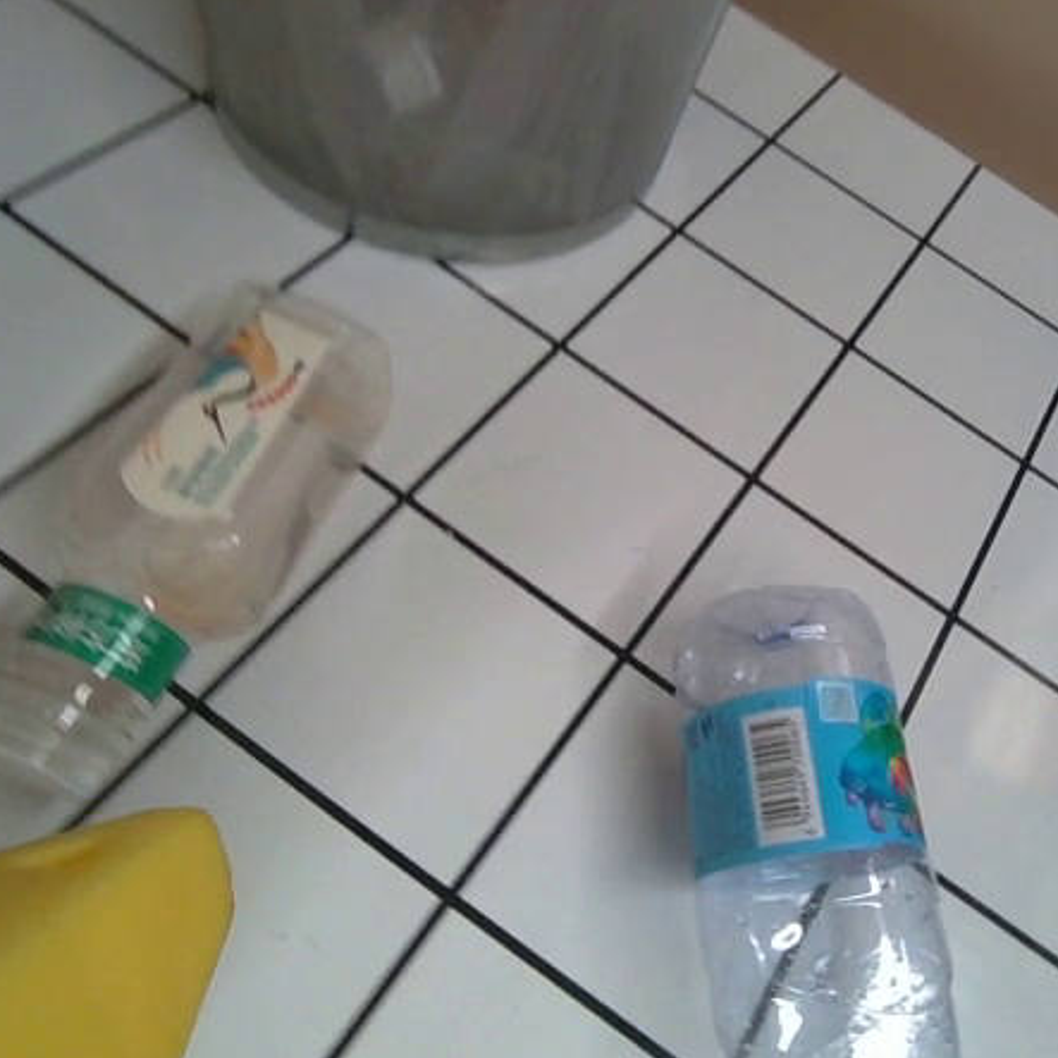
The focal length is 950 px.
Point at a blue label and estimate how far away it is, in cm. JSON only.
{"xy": [796, 770], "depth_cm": 26.6}
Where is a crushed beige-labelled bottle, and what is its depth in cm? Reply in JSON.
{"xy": [185, 519], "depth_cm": 26.4}
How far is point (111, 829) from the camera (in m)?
0.084
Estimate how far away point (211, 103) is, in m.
0.420
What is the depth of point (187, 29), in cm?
43.8
